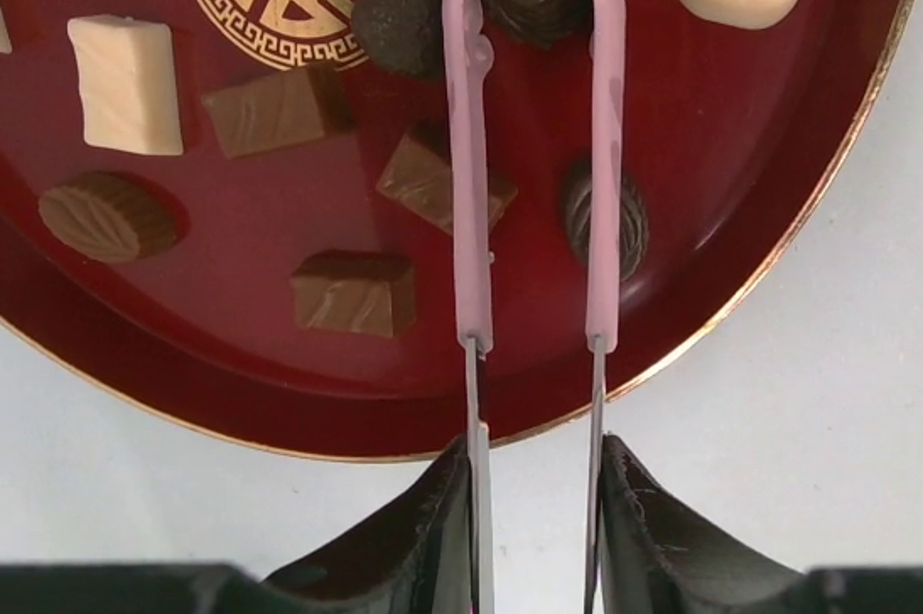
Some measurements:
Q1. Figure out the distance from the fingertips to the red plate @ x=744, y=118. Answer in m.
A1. approx. 0.11 m

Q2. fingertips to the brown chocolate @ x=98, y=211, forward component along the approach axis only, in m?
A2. approx. 0.08 m

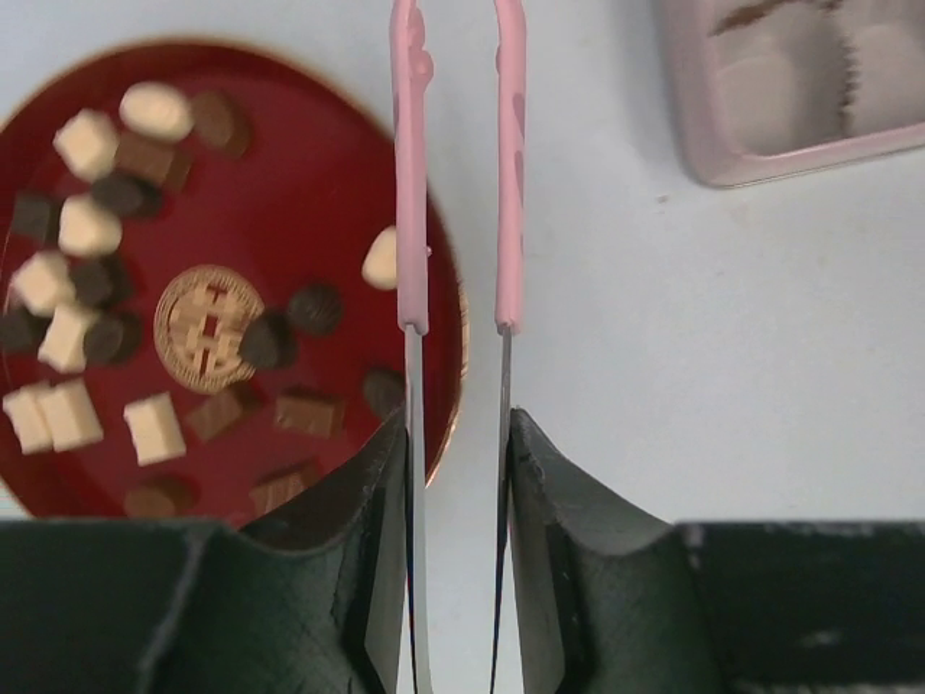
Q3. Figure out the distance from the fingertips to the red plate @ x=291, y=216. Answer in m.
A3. approx. 0.20 m

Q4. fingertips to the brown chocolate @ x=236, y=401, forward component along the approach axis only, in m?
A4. approx. 0.09 m

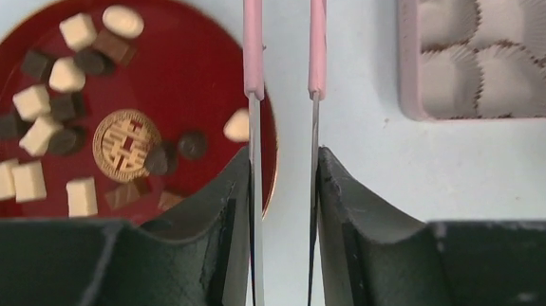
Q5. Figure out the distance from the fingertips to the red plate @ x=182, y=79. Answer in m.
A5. approx. 0.24 m

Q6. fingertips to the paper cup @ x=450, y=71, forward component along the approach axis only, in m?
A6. approx. 0.16 m

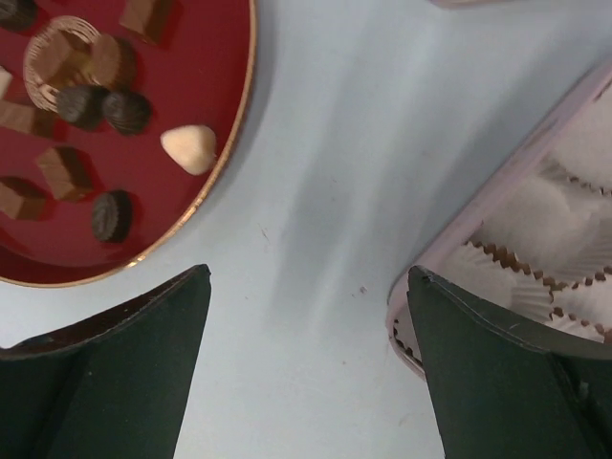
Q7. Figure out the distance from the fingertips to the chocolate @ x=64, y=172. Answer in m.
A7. approx. 0.20 m

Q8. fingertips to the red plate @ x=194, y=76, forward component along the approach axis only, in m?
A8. approx. 0.15 m

